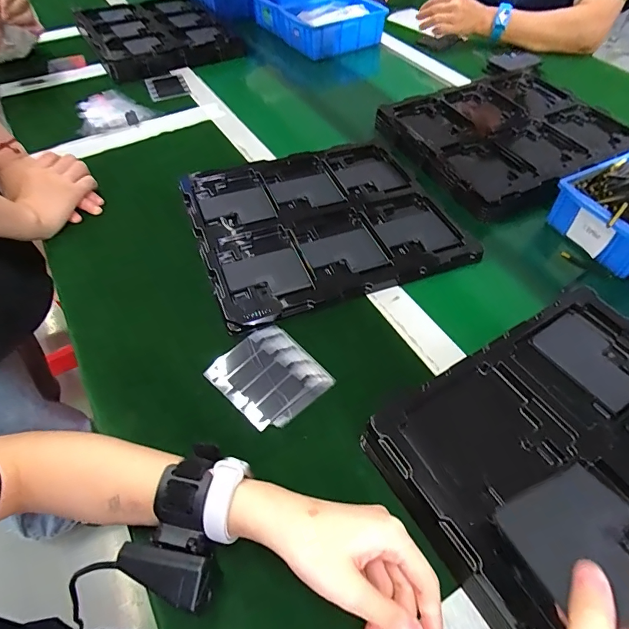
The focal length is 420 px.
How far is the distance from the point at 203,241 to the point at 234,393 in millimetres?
218

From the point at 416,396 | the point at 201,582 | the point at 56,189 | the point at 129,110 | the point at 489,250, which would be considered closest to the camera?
the point at 201,582

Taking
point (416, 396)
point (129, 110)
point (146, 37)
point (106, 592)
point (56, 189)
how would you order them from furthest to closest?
1. point (106, 592)
2. point (146, 37)
3. point (129, 110)
4. point (56, 189)
5. point (416, 396)

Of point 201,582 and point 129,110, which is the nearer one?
point 201,582

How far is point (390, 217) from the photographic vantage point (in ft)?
1.841

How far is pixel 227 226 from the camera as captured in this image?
0.540m

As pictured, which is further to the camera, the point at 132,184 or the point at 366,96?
the point at 366,96

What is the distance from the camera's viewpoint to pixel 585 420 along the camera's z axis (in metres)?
0.344

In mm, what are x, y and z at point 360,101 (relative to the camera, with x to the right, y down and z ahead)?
(113, -528, 1026)

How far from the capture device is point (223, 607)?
301 mm

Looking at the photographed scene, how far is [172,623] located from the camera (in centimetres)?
29.2

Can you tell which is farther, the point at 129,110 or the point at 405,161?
the point at 129,110

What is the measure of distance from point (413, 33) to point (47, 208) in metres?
0.840

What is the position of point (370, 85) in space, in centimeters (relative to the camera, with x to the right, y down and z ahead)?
(13.2, -53.5, 97.1)

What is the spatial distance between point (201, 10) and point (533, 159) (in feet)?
2.604

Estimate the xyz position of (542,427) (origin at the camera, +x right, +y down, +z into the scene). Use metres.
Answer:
(0.187, 0.093, 0.341)

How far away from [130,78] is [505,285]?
760 millimetres

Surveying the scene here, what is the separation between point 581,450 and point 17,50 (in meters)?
1.081

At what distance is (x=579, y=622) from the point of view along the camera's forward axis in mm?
194

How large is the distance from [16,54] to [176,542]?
3.123 ft

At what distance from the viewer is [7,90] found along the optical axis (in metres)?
0.752

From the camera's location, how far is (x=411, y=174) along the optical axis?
60.9 centimetres

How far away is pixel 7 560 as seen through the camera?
3.275ft
